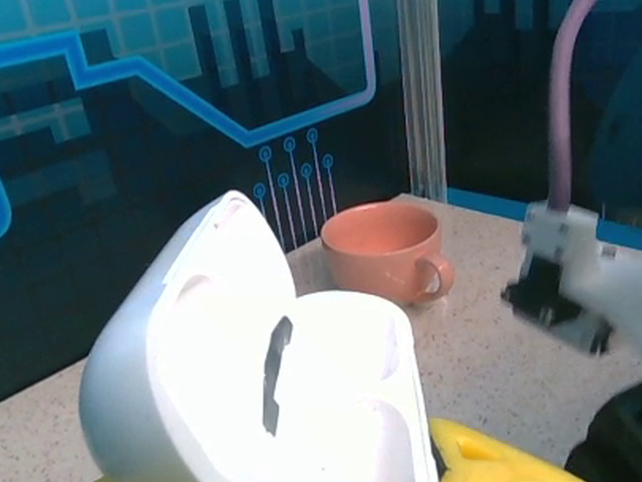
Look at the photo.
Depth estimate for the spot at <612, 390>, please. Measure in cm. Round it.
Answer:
46
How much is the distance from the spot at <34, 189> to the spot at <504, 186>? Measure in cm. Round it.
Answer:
57
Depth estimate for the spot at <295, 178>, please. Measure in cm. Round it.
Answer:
75
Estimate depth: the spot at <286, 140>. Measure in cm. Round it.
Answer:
73
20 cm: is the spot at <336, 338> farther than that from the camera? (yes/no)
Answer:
no
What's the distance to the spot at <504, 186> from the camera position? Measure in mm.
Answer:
827
